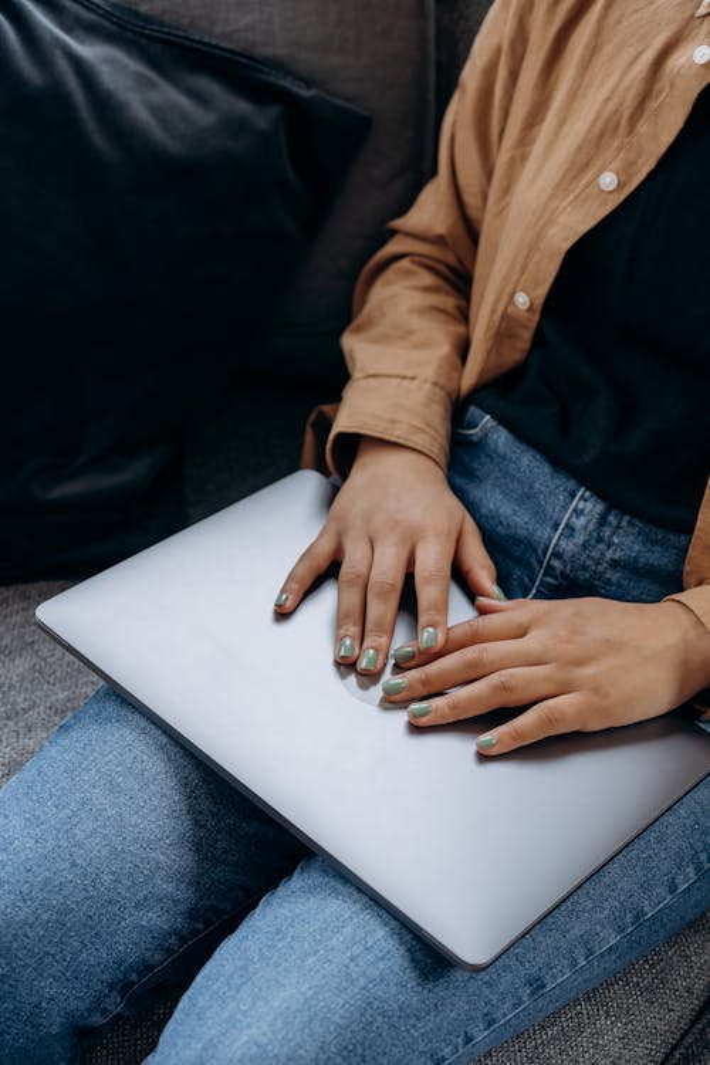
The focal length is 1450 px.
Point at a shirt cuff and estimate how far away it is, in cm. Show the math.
Location: (391, 418)
Edge pixels: (331, 429), (450, 409)
Span in pixels = √((450 − 331)² + (429 − 409)²) = 121 px
True span ≈ 9.5 cm
Distance from the camera = focal length × true span / span in pixels = 1450 × 9.5 / 121 = 113.8 cm
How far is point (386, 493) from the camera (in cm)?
108.2
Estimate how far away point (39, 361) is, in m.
1.142
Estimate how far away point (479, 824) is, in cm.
87.4
